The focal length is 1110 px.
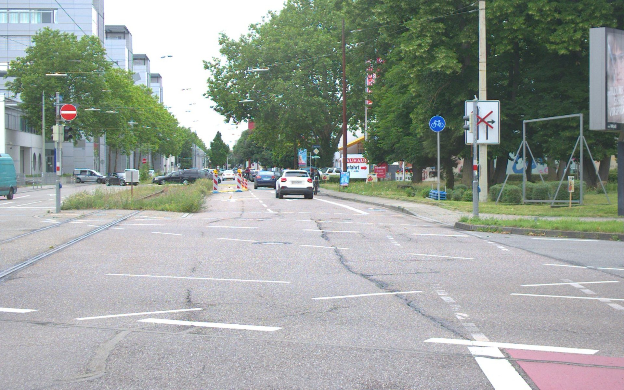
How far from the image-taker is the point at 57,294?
1373 centimetres

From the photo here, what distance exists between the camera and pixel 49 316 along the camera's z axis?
11.6 m

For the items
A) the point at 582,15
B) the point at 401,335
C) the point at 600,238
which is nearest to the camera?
the point at 401,335

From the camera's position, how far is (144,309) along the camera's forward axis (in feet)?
40.3

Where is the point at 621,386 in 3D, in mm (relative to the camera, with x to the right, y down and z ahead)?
(2195, 1366, 7836)

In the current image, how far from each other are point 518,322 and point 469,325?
0.58 metres

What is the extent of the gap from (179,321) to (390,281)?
4.62 m

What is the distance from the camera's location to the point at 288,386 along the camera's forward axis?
312 inches

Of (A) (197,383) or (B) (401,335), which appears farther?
(B) (401,335)

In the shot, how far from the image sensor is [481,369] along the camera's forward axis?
851 cm

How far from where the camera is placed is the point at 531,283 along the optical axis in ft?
49.0

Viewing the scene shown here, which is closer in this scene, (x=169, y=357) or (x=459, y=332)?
(x=169, y=357)

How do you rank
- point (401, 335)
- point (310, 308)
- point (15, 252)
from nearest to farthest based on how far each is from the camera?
point (401, 335) < point (310, 308) < point (15, 252)

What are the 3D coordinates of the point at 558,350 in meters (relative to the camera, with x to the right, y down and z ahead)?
(2.11, 1.35, 9.47)

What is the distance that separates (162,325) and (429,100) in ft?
175

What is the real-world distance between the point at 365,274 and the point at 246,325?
5577mm

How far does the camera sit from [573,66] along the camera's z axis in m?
59.7

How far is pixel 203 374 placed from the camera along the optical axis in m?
8.34

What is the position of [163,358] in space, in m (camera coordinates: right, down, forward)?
(-1.19, 1.35, 9.04)

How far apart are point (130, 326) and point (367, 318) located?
2424mm

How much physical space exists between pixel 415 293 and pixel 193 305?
292cm

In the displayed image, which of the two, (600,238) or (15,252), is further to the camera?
(600,238)

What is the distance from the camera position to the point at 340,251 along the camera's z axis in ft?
68.5
